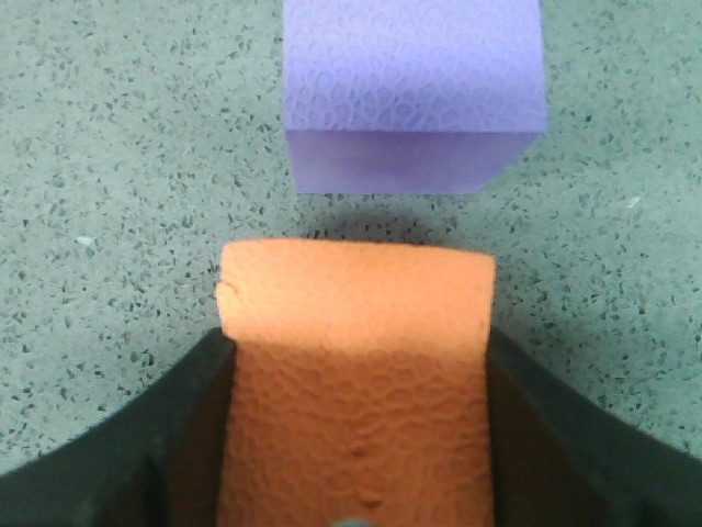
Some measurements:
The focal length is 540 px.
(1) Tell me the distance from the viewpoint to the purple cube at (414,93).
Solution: 12.3 cm
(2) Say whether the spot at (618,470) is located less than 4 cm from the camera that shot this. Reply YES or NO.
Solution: NO
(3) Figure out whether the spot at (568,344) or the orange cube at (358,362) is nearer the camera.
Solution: the orange cube at (358,362)
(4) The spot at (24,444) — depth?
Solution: 16.3 cm
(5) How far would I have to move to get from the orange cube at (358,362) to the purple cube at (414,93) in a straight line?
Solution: 6.2 cm
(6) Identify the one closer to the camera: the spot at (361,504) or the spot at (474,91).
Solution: the spot at (361,504)
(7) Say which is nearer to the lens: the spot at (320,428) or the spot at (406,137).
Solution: the spot at (320,428)
